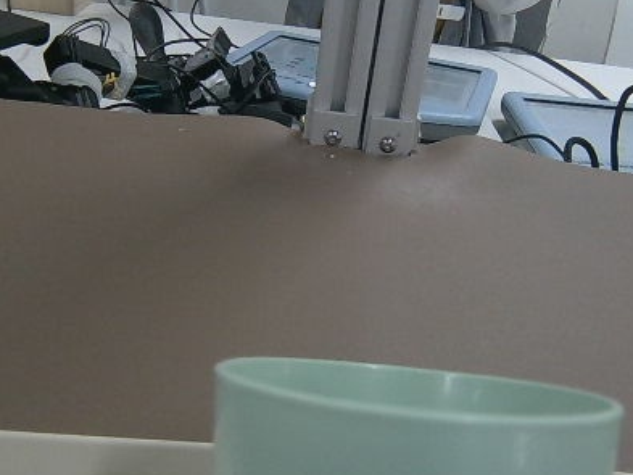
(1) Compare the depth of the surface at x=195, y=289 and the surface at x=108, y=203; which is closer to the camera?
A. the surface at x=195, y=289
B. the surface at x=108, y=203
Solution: A.
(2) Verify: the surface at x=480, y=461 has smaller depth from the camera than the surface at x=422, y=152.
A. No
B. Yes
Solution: B.
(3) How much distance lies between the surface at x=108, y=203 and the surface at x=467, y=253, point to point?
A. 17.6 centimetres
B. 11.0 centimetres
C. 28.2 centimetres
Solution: A.
